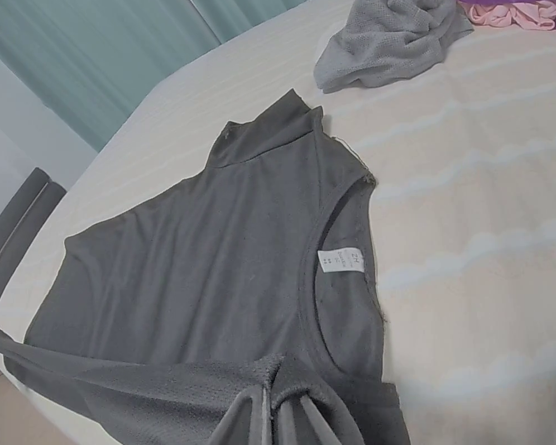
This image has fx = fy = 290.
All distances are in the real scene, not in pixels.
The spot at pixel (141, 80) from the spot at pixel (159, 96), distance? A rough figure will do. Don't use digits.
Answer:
Ninety-five centimetres
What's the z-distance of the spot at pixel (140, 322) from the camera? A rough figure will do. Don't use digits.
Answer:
Twenty-eight centimetres
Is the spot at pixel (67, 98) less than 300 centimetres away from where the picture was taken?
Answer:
Yep
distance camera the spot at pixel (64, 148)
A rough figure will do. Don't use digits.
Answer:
Two hundred fifteen centimetres
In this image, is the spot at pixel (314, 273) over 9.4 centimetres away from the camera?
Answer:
Yep
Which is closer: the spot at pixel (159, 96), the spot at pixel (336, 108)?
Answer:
The spot at pixel (336, 108)
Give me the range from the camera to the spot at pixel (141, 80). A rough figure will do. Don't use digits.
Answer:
One hundred eighty centimetres
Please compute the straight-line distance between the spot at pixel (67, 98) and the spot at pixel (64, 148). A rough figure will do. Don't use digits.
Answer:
Forty-five centimetres
